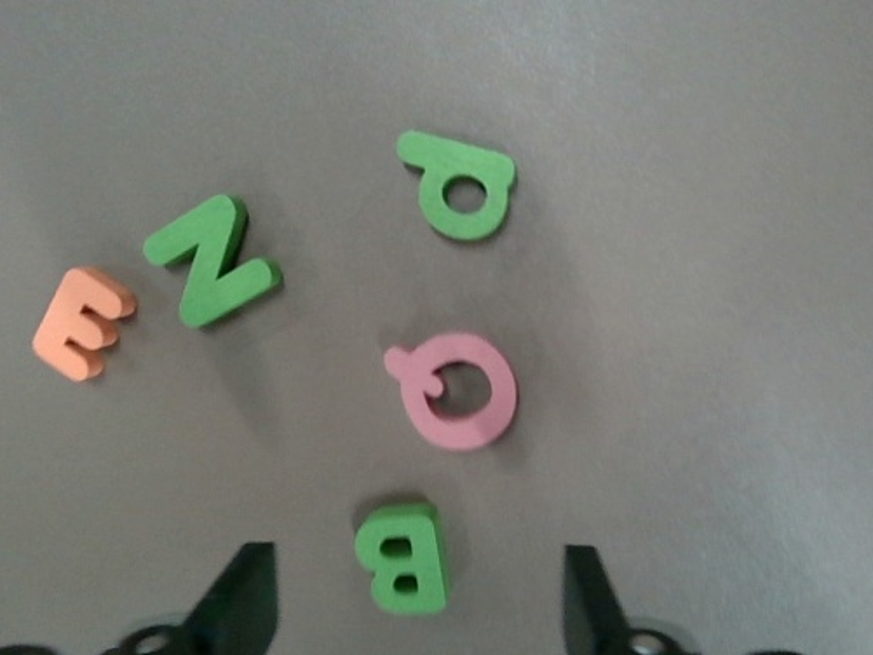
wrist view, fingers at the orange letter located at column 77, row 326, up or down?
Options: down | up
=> up
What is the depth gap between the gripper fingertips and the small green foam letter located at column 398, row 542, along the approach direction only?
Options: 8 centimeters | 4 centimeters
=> 4 centimeters
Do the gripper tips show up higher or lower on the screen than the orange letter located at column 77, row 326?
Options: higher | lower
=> lower
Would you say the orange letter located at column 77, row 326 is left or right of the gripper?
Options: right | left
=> left
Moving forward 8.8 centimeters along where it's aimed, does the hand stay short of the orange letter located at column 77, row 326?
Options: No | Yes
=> No
